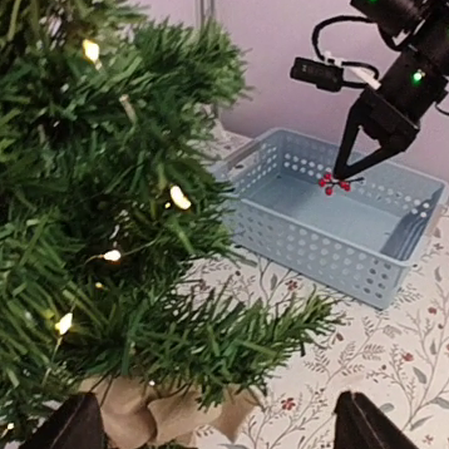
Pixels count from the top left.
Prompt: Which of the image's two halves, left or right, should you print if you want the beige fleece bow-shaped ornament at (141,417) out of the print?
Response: right

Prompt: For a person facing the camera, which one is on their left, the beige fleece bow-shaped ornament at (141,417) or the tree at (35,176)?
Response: the beige fleece bow-shaped ornament

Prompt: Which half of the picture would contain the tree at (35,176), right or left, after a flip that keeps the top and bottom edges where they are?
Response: right

